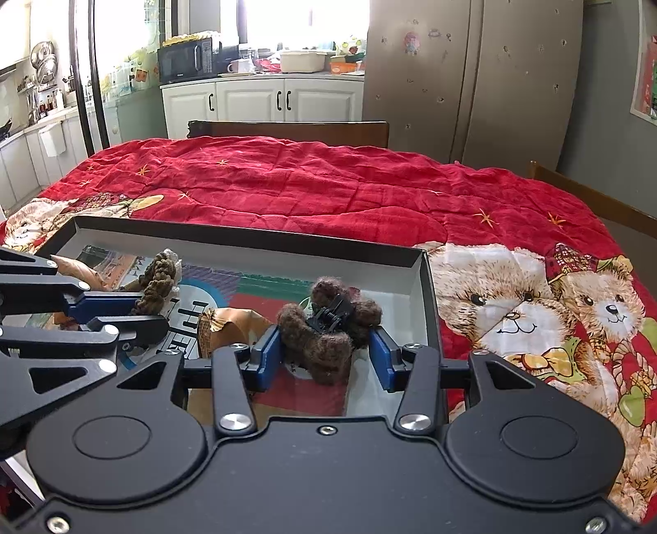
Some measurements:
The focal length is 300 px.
Give an estimate of the distance between the furry brown hair clip near (x=329, y=328) and the red bear quilt near (x=329, y=188). Round it. Tell me briefly. Roughly 22 centimeters.
If I'm looking through this camera, how far away is the shallow box near (x=246, y=240)? Round it. Tell me briefly. About 21 centimeters.
How far is it from the shallow box near (x=246, y=240) over to pixel (x=424, y=327)? Round it. Tell me briefly. Approximately 13 centimeters.
is the furry brown hair clip near (x=329, y=328) closer than 11 centimeters to the camera no
What's farther from the viewpoint: pixel (x=225, y=12) or the red bear quilt near (x=329, y=188)? Tell me briefly. Looks like pixel (x=225, y=12).
how far is it pixel (x=325, y=46) to pixel (x=455, y=145)
Round it. Tell me briefly. Around 113 centimeters, point to point.
distance camera pixel (x=455, y=145)
Round it. Answer in a sentence. The depth is 114 centimeters.
Would you say pixel (x=210, y=178) sits under 50 centimeters away from the camera? yes
